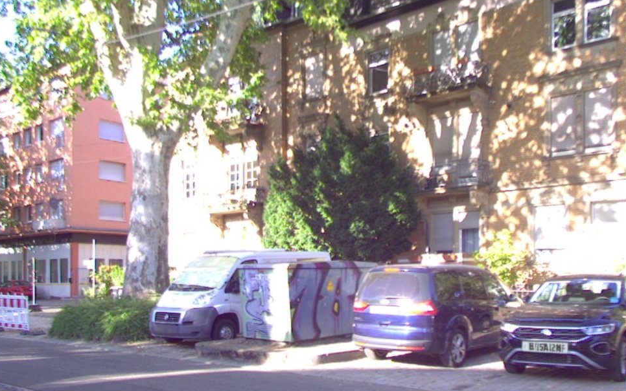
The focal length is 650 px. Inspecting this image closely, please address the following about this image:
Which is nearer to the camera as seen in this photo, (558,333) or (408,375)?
(558,333)

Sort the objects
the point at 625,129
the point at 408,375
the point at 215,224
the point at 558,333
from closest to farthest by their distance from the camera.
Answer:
the point at 558,333, the point at 408,375, the point at 625,129, the point at 215,224

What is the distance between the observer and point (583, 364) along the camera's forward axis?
8780 millimetres

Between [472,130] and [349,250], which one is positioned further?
[472,130]

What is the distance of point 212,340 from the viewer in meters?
14.2

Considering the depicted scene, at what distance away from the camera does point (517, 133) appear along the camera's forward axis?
76.1 ft

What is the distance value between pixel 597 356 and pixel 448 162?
55.2ft

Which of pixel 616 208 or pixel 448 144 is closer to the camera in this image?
pixel 616 208

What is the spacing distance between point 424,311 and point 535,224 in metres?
13.7

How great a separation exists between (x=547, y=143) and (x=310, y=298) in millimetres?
13318

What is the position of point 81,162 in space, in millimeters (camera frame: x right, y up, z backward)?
(-15903, 2190, -45022)

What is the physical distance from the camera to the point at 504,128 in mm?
23601

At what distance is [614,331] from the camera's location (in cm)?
887

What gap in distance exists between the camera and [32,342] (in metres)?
17.3

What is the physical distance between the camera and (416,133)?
26.1 m

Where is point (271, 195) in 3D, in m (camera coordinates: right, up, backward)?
(-1.60, -0.04, -25.07)

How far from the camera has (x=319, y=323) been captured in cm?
1274

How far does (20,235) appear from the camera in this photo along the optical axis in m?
48.9

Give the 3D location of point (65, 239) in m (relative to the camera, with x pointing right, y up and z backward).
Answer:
(-16.92, -2.94, -44.10)

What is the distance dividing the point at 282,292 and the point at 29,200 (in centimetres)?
4142

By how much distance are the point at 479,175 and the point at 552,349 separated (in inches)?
580

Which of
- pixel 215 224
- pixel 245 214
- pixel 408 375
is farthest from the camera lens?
pixel 215 224

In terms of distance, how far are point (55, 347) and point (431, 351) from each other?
10331mm
